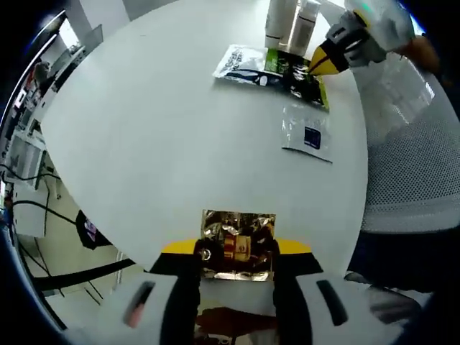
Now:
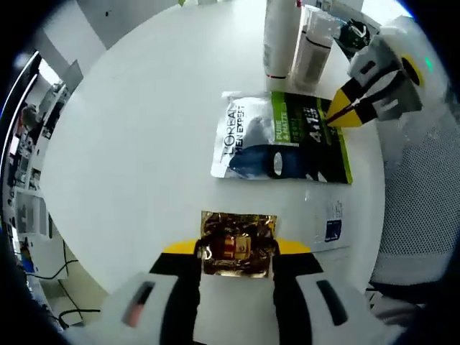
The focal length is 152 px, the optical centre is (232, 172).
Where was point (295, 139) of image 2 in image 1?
[280, 72]
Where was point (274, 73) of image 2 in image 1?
[271, 34]
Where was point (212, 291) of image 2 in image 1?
[178, 176]
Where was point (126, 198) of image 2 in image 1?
[131, 98]
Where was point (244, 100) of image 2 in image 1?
[246, 50]
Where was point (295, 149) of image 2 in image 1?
[279, 78]
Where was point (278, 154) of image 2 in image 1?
[264, 76]
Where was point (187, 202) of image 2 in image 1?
[183, 95]
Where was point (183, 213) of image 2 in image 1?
[177, 102]
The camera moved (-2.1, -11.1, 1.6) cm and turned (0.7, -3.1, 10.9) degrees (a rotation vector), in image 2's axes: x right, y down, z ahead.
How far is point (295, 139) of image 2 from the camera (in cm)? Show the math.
In image 1: (280, 72)
Lens distortion: too large to triangulate
Estimated depth: about 15.4 cm
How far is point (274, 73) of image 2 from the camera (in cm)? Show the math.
In image 1: (271, 34)
Lens distortion: too large to triangulate
Estimated depth: about 14.2 cm
